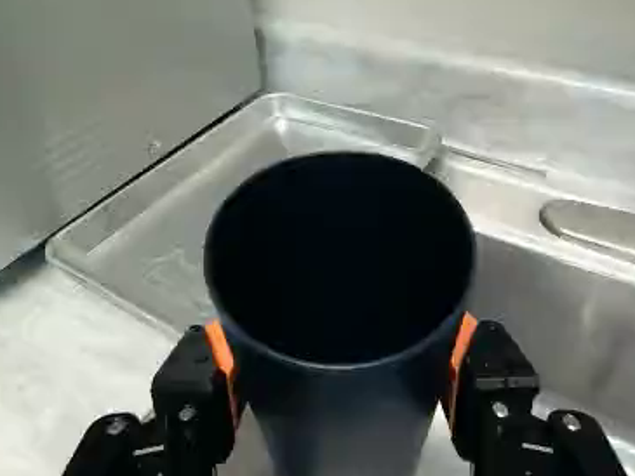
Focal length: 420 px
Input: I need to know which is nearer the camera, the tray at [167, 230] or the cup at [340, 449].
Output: The cup
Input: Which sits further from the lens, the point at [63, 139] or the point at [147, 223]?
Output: The point at [147, 223]
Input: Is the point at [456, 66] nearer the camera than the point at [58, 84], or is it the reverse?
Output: The point at [58, 84]
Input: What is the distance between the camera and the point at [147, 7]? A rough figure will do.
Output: 14 inches
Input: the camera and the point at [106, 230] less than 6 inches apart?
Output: Nope
